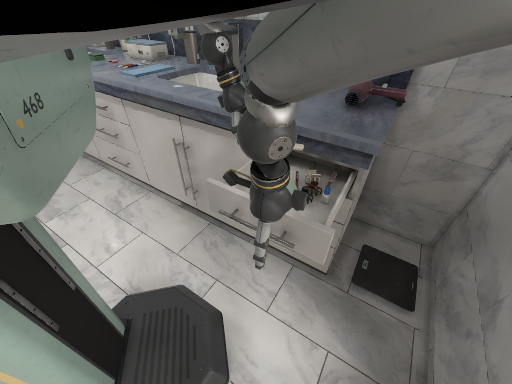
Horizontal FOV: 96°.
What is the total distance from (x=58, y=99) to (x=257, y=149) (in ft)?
0.787

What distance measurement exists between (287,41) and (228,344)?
115.4 cm

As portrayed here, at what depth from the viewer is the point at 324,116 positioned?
79.0 centimetres

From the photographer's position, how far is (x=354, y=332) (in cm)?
104.8

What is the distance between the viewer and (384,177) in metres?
1.349

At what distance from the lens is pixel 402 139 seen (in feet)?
3.919

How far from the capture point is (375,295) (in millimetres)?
1184

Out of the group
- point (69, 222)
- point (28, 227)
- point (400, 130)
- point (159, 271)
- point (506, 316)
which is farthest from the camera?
point (69, 222)

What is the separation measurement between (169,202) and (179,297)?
94.3 centimetres

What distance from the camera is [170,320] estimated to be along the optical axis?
835 millimetres

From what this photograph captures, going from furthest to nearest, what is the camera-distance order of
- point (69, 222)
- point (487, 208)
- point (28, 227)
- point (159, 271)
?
point (69, 222), point (159, 271), point (487, 208), point (28, 227)

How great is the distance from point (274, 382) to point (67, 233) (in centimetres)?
147.3

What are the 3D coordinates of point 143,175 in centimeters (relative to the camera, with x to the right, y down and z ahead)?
(-79.6, -11.7, 163.6)

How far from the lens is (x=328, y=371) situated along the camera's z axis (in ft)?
3.069

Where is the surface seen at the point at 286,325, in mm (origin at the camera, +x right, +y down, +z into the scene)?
(141, 616, 1067)

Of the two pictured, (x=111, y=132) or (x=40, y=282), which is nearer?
(x=40, y=282)

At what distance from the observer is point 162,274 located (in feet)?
4.129

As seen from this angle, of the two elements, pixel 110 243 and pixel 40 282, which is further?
pixel 110 243

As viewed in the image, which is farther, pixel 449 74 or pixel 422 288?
pixel 422 288

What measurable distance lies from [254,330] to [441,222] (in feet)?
3.878

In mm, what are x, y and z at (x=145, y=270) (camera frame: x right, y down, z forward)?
(-610, 433, 1276)

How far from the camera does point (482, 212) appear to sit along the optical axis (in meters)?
1.013

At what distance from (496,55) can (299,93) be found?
1.201m
